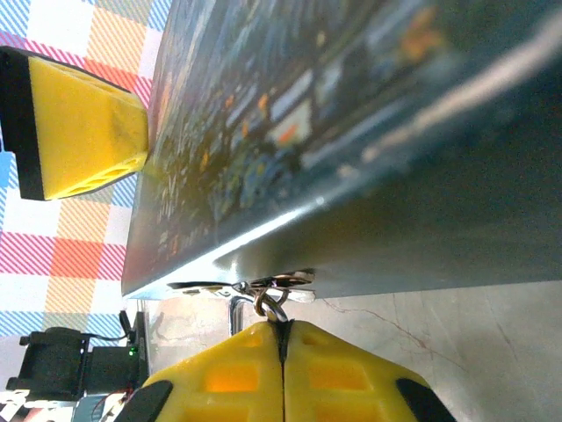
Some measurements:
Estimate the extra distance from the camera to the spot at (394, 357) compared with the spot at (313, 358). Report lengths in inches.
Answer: About 1.4 inches.
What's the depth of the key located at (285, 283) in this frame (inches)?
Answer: About 3.5 inches.
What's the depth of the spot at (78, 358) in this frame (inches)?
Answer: About 17.2 inches.
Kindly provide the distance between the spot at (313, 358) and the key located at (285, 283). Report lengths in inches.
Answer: About 0.9 inches.
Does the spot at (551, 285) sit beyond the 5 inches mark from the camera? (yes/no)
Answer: No.
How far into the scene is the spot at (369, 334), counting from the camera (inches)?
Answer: About 4.6 inches.
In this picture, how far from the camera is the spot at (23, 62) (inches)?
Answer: About 5.4 inches.
